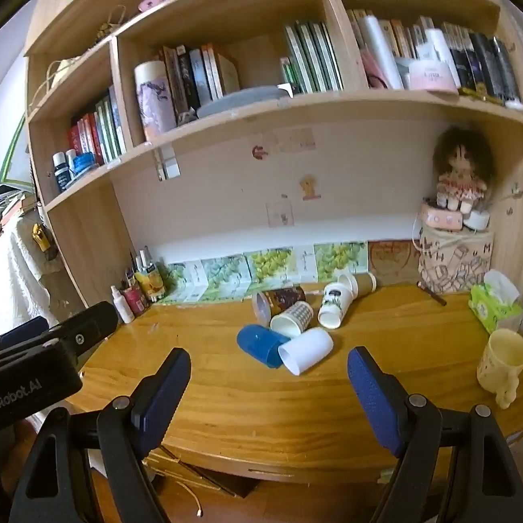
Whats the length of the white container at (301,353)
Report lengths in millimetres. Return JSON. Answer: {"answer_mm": 102}
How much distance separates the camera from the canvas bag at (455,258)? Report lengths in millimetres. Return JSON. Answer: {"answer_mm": 483}
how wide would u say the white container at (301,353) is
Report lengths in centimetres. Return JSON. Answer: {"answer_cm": 6.1}
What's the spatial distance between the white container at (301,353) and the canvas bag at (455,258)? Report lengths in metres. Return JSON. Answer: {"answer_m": 0.443}
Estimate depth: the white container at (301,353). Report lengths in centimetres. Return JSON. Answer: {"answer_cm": 42.7}
